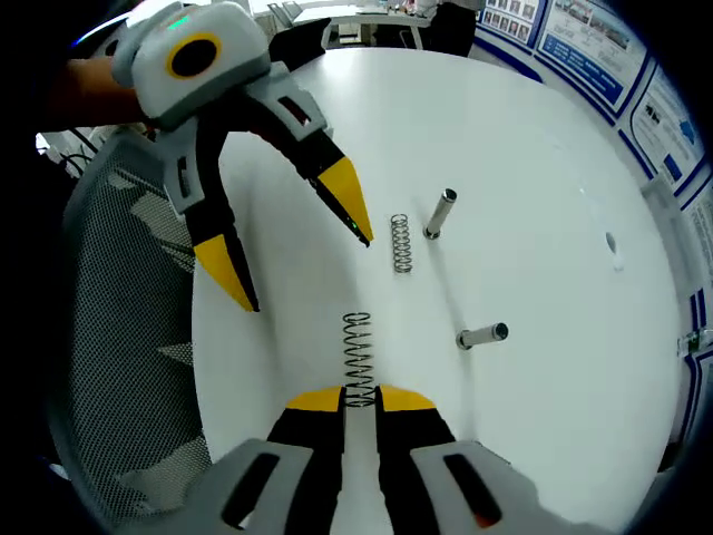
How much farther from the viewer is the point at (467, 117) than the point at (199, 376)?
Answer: 4.8in
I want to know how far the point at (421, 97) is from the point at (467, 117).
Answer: 3.3in
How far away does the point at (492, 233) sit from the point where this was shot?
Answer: 8.4in
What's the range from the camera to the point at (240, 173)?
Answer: 9.6in
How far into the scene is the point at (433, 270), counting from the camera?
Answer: 7.9in
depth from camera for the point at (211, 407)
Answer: 6.2in
